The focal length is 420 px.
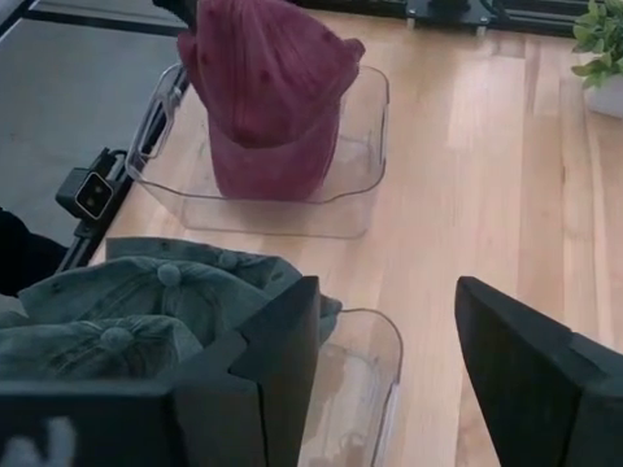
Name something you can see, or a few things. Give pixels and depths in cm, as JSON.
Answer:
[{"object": "bins", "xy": [361, 166], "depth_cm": 52.2}]

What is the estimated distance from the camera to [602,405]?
0.171 feet

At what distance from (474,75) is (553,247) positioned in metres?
0.276

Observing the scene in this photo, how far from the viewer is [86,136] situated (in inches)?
69.36

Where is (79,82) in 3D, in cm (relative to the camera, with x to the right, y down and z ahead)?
(-102.5, -67.3, 192.7)

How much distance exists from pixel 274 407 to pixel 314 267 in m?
0.395

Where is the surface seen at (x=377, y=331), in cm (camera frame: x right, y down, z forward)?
(6.7, 9.9, 42.3)

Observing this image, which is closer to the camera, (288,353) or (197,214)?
(288,353)

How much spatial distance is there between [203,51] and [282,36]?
73 mm

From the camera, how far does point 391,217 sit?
0.484 m

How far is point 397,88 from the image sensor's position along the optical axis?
0.579 metres

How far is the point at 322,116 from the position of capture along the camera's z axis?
17.86 inches

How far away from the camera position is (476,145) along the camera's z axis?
1.703 feet

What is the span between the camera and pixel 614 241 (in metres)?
0.437

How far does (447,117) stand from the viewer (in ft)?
1.791

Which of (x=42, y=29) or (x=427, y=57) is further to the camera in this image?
(x=42, y=29)

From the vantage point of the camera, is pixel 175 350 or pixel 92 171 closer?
pixel 175 350
